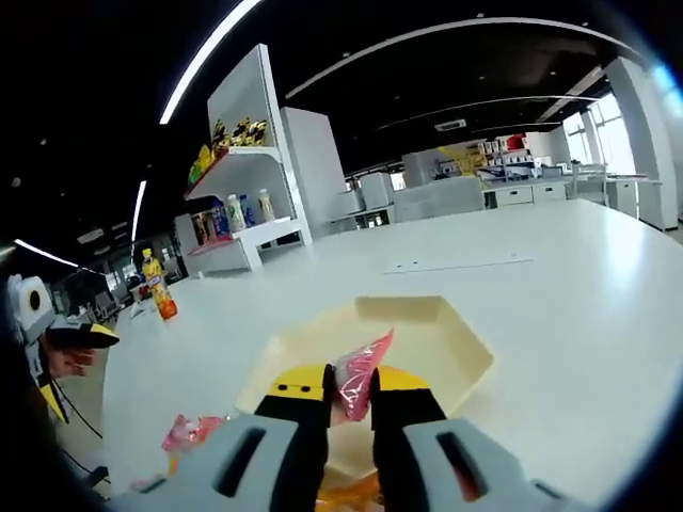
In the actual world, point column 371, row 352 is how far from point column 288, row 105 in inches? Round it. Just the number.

154

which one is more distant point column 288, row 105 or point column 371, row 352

point column 288, row 105

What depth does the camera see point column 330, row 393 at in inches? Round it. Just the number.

3

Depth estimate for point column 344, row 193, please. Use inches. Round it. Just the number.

106

